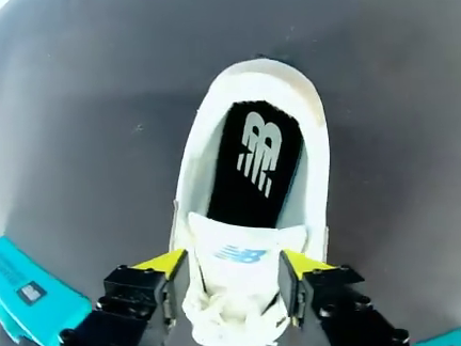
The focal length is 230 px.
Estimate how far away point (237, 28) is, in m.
0.192
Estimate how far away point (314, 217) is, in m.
0.122
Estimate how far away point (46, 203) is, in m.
0.265
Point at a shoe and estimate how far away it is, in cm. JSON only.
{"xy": [254, 169], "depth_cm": 16.7}
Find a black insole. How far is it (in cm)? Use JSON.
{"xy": [261, 142], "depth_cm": 16.2}
